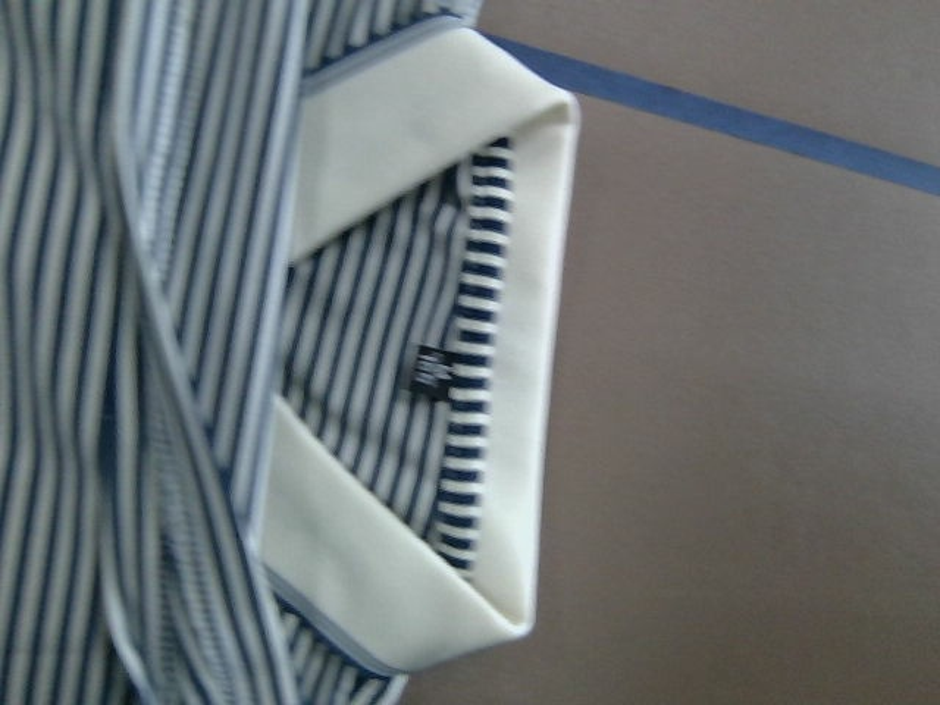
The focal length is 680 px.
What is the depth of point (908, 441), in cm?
24.9
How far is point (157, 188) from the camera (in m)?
0.18
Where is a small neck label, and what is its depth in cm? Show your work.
Position in the image: (432, 373)
Opposite edges: (427, 395), (438, 348)
Span in the image = sqrt((438 - 427)**2 + (395 - 348)**2) = 48 px
Actual span ~ 1.4 cm
Depth = focal length * actual span / span in the image = 680 * 1.4 / 48 = 19.8 cm
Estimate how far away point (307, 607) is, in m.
0.19
